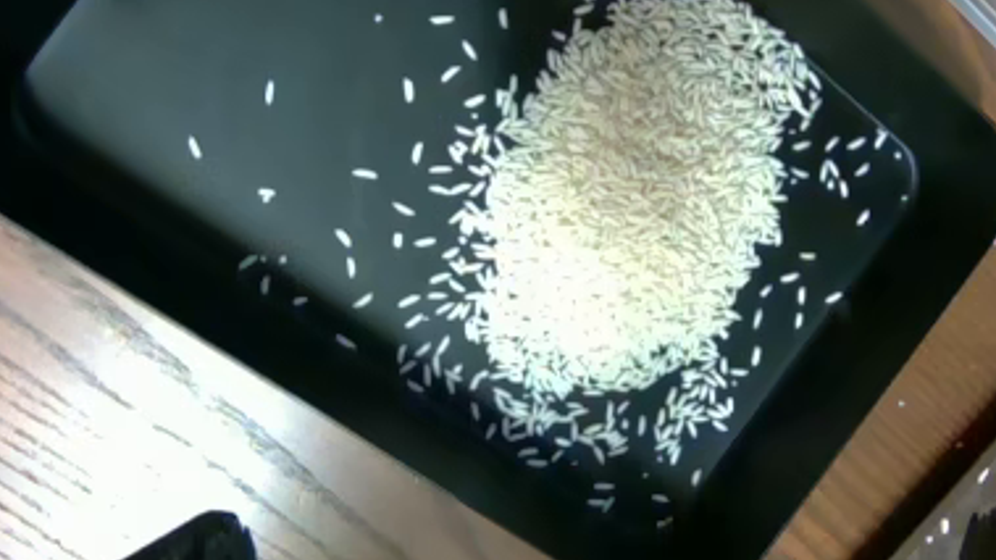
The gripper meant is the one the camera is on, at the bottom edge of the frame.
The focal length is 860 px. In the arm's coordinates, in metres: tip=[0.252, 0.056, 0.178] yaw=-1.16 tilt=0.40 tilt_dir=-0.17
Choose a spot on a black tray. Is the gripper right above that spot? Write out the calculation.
Black tray: pixel (9, 67)
Where the gripper would land: (469, 286)
Error right in the image ≈ -0.128 m
Error up in the image ≈ 0.066 m
Image right, in the arm's axes = (cos(yaw), sin(yaw)) = (cos(-1.16), sin(-1.16)) = (0.399, -0.917)
Image up, in the arm's axes = (-sin(yaw), cos(yaw)) = (0.917, 0.399)
Move = error right * image right + error up * image up = -0.128 * (0.399, -0.917) + 0.066 * (0.917, 0.399) = (0.009, 0.144) m
New position = tip + move = (0.252, 0.056) + (0.009, 0.144) = (0.261, 0.200) m
Distance to move = sqrt(0.009^2 + 0.144^2) = 0.144 m
Lined up (within 0.02 m)? 0.144 >= 0.02, so no
